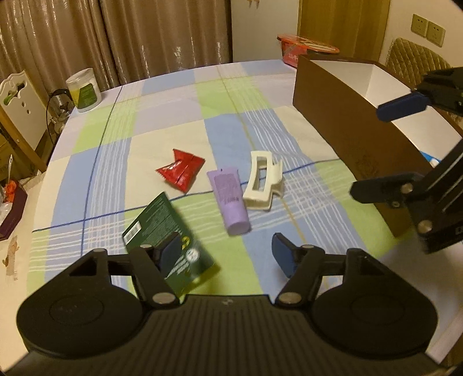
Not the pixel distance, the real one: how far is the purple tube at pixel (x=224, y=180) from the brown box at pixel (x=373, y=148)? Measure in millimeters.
212mm.
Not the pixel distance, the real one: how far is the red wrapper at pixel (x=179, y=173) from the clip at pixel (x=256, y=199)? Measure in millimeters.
111mm.
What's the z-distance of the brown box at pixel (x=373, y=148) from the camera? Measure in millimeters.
240mm.
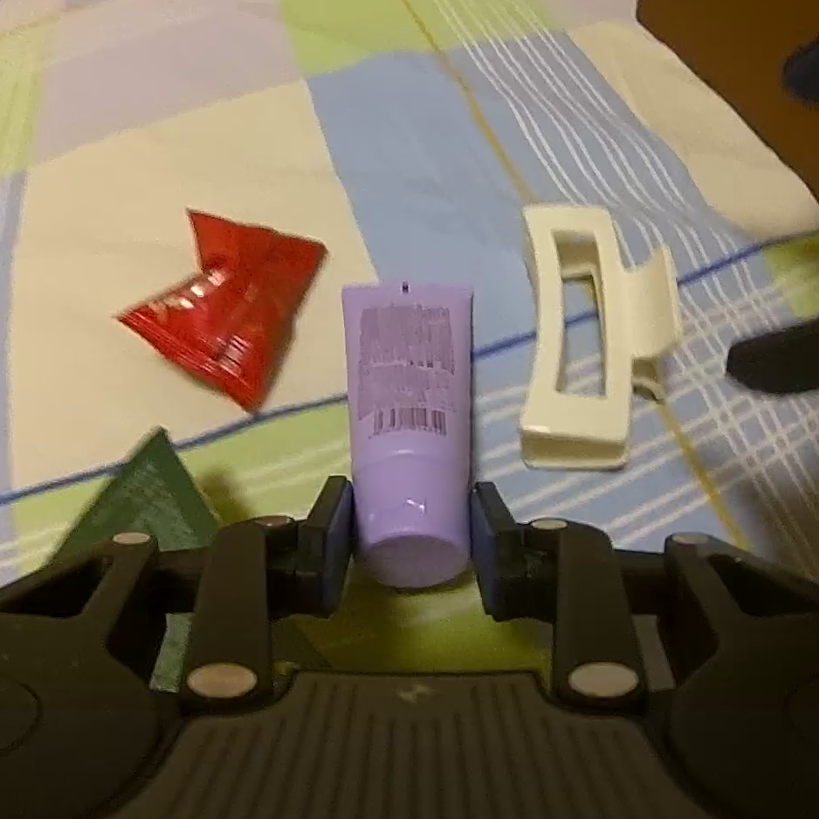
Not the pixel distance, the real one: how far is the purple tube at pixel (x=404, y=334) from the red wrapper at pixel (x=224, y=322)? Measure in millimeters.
56mm.
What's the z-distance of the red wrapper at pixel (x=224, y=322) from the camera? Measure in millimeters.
195mm.
